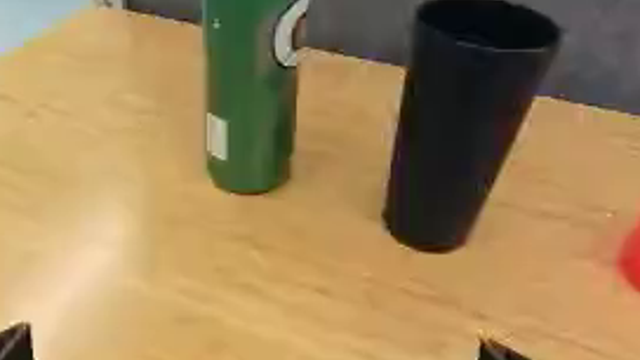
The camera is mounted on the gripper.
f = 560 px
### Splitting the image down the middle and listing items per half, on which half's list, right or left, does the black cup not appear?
left

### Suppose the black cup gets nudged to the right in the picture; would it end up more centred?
no

